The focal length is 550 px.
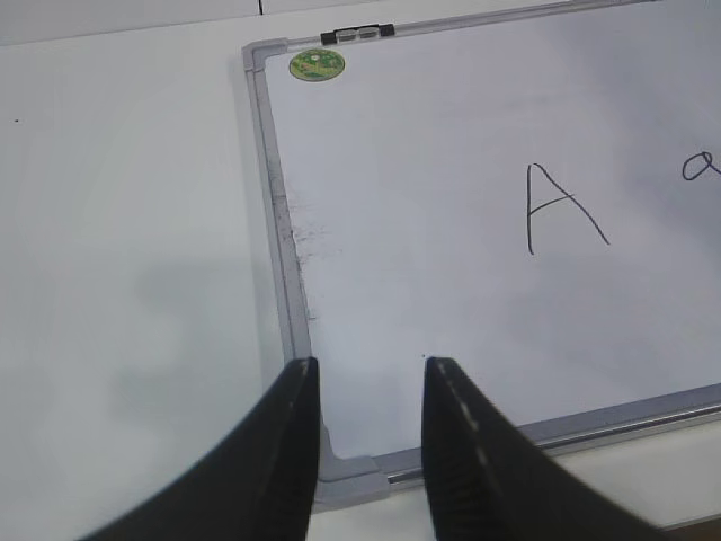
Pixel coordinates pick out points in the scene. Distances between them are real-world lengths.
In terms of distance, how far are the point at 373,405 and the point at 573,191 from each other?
0.232m

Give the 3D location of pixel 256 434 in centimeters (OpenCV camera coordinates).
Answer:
(-1.6, 2.8, 8.5)

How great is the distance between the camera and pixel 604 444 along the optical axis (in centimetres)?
31.2

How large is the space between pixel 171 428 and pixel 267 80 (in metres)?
0.337

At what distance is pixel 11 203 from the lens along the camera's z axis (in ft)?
1.478

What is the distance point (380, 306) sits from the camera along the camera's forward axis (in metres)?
0.370

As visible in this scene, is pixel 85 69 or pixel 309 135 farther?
pixel 85 69

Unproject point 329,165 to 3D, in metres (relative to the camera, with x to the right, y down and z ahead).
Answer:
(-0.026, -0.072, 0.456)

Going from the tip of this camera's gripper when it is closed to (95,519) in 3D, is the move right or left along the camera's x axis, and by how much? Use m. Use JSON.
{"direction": "left", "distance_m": 0.145}

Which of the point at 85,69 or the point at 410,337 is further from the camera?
the point at 85,69

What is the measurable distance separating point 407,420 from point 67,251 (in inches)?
11.08

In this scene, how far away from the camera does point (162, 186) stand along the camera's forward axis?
45.8 cm

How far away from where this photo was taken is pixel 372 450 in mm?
310

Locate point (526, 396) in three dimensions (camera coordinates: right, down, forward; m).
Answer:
(0.097, 0.085, 0.328)

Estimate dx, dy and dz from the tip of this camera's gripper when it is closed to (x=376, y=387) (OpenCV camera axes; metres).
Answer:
(0.007, 0.050, 0.213)

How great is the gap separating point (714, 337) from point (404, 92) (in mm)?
315

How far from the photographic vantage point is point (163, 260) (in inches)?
16.08

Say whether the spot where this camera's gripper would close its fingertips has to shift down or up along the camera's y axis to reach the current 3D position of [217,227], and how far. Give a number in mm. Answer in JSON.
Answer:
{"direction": "up", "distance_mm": 51}

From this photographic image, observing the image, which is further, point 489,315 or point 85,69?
point 85,69

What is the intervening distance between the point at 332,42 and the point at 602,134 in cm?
27.9

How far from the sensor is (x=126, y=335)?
370 mm

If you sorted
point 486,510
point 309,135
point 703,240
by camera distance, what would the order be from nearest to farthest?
point 486,510 → point 703,240 → point 309,135

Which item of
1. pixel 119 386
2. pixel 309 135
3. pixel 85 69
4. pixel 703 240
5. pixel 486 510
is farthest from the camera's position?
pixel 85 69

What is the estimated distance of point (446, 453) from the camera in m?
0.094

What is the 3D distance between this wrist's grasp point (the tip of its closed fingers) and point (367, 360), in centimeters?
22.7

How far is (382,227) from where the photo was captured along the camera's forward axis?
1.354ft

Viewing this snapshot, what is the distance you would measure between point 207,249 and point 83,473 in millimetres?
166
